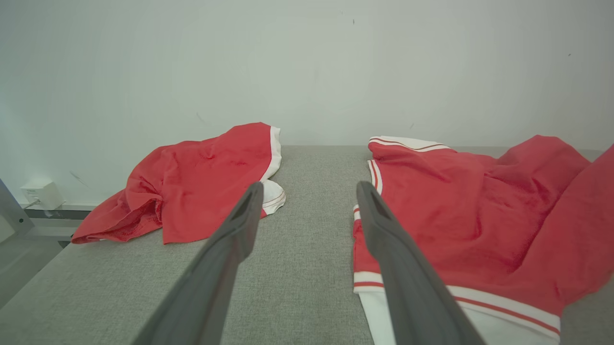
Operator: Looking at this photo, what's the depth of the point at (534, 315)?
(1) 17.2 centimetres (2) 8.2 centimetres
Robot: 1
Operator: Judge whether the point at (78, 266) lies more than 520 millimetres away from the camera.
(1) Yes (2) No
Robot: 2
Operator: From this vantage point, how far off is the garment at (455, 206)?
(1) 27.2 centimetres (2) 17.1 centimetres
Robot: 1
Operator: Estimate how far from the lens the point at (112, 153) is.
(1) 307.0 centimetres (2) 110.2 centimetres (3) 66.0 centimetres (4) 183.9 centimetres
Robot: 3
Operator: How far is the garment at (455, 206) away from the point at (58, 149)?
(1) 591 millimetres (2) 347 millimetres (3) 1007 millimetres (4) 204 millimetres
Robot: 3
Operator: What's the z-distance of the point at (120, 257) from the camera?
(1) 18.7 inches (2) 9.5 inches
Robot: 2
